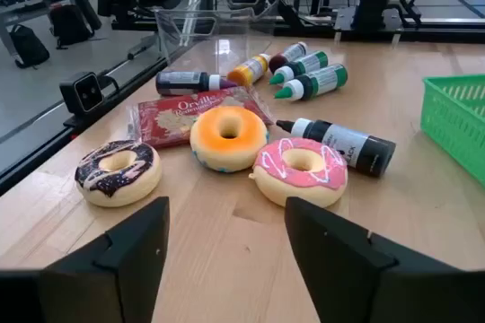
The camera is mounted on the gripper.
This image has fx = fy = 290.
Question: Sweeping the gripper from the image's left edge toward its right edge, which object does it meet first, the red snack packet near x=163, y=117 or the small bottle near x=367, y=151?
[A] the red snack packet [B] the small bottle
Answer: [A]

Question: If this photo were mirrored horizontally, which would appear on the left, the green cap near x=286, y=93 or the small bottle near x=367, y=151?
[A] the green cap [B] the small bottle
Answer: [B]

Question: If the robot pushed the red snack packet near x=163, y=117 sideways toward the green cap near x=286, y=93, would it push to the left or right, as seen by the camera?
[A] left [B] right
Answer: [B]

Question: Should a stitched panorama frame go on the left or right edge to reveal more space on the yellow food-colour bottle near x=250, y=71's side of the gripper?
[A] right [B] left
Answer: [A]

